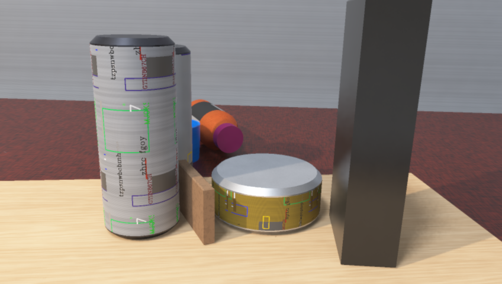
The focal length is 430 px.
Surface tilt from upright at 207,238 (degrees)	0
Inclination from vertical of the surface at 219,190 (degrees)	0
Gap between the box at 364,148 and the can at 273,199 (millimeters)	7
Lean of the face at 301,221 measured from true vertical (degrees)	0
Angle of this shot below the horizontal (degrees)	17
